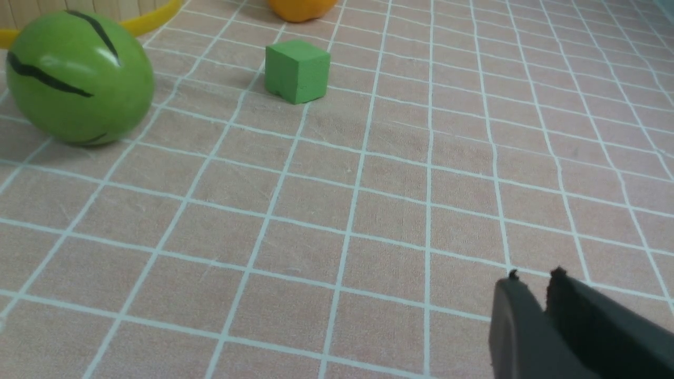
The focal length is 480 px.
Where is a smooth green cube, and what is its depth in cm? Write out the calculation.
Location: (296, 71)
Endpoints: (264, 70), (329, 73)
Span in the image = sqrt((329 - 264)**2 + (73 - 70)**2) = 65 px
True span ~ 4.8 cm
Distance from the camera = focal length * true span / span in the image = 480 * 4.8 / 65 = 35.4 cm
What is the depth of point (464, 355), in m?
0.22
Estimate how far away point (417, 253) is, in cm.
26.6
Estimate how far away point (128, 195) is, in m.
0.27
